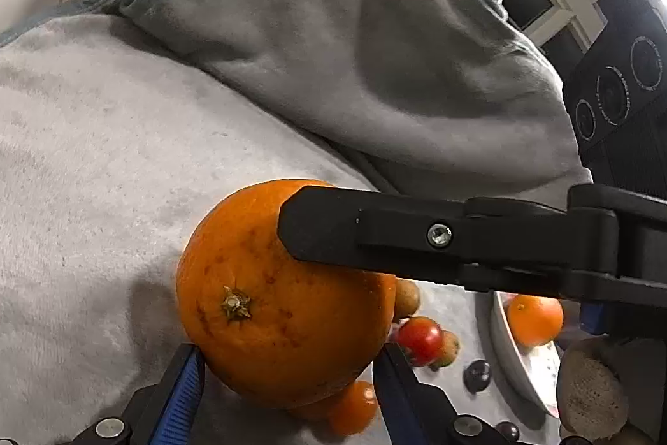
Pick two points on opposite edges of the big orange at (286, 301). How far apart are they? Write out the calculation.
Actual span ≈ 6.5 cm
Endpoints: (219, 204), (345, 385)
Span in the image = √((345 − 219)² + (385 − 204)²) = 221 px
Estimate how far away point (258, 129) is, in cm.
26.3
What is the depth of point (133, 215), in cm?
16.0
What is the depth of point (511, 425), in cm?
25.3
